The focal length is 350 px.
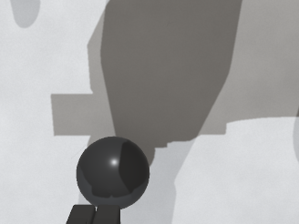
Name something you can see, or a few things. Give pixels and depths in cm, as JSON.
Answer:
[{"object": "ball", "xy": [112, 172], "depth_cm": 17.1}]

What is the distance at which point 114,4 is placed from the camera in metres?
0.18

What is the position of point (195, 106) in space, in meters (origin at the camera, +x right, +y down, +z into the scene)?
(0.027, -0.003, 0.201)

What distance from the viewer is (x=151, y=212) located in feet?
0.72

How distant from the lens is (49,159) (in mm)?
210

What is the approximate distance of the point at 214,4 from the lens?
185 millimetres

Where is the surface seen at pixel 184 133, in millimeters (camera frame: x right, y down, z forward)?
(21, 13, 205)

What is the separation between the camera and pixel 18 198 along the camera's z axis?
217mm

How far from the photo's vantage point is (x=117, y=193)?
172mm

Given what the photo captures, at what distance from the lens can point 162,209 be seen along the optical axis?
0.721 feet

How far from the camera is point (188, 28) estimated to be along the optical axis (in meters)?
0.19
